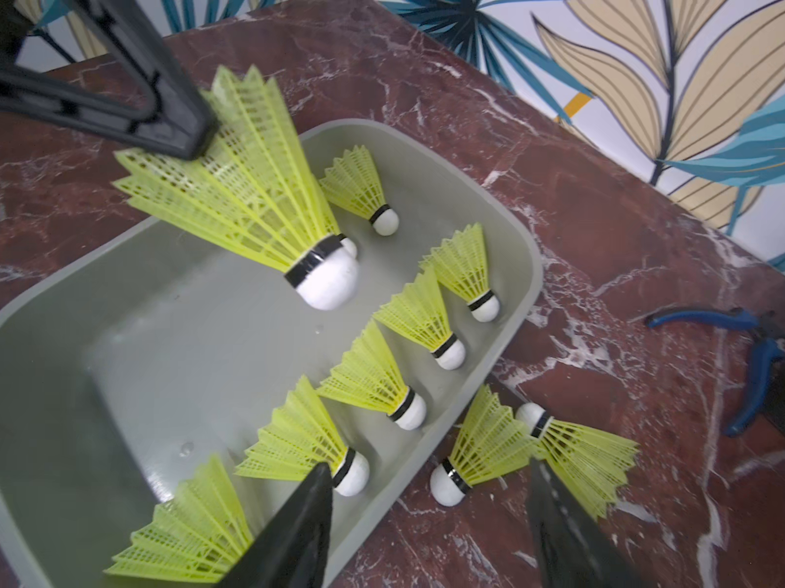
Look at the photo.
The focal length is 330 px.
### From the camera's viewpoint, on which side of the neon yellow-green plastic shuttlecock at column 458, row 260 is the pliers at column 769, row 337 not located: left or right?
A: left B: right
A

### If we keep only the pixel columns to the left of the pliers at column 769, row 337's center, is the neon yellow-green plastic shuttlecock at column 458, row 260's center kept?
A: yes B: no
A

